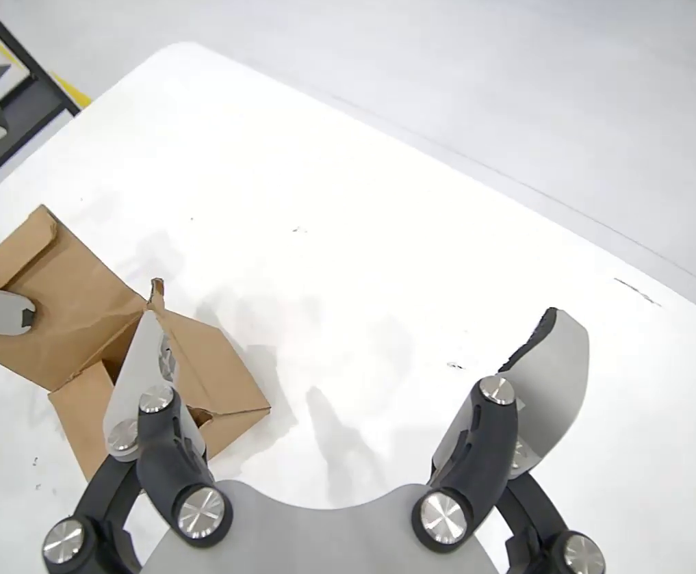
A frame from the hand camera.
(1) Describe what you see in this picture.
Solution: A robot gripper with open grey and black fingers is over a white table, with an open brown cardboard box on the left and a pale floor beyond.
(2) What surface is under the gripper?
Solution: A white tabletop
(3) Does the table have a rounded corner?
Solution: Yes, the table's far corner is rounded.
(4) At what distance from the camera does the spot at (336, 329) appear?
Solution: Around 26.1 cm.
